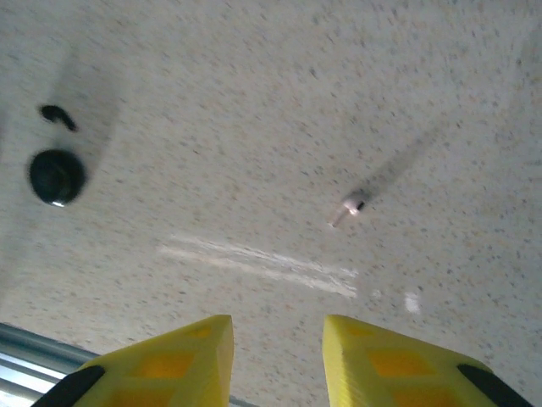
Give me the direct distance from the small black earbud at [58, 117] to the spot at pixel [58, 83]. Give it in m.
0.027 metres
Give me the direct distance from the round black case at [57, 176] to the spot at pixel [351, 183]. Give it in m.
0.240 metres
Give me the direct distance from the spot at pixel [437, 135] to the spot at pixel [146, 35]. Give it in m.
0.217 metres
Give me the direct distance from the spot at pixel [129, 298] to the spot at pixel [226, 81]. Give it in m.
0.216 metres
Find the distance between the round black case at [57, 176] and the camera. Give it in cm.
27.6 centimetres
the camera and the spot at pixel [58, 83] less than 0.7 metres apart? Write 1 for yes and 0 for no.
1
